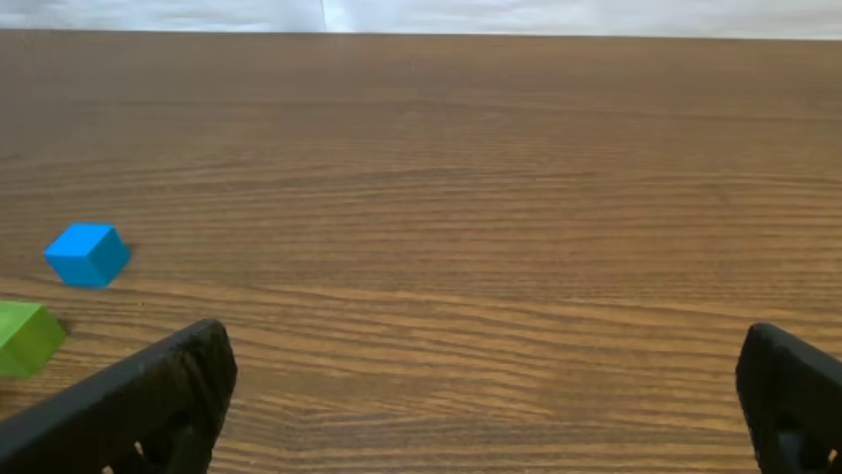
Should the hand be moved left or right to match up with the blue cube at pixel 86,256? Left, that's it.
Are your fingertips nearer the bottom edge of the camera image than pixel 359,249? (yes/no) Yes.
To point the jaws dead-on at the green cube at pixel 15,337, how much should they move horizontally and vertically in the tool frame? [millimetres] It's 226 millimetres left and 108 millimetres down in the gripper's frame.
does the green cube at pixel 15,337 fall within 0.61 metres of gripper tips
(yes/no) Yes.
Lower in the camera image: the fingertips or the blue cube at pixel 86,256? The fingertips are lower in the camera image.
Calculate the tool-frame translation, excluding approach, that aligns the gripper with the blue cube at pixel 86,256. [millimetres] In the tool frame, pointing the fingers straight at the blue cube at pixel 86,256 calls for a shift of 228 millimetres left and 101 millimetres down.
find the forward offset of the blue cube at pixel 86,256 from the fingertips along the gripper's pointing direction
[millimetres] Around 166 millimetres to go.
